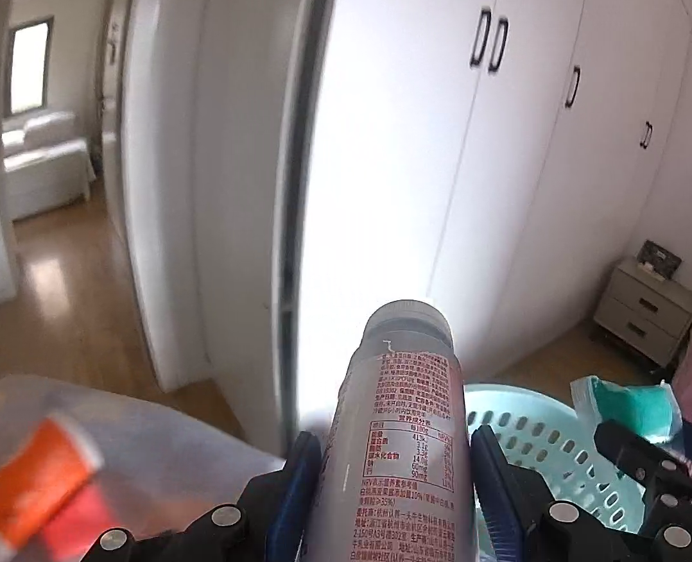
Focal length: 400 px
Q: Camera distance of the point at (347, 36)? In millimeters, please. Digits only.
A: 461
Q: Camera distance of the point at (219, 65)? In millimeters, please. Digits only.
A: 757
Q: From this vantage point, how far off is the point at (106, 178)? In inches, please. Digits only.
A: 102.2
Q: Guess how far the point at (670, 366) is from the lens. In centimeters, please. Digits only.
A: 146.7
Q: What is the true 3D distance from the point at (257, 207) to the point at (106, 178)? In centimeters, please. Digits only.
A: 268.6
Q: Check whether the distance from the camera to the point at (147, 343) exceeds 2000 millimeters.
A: nope
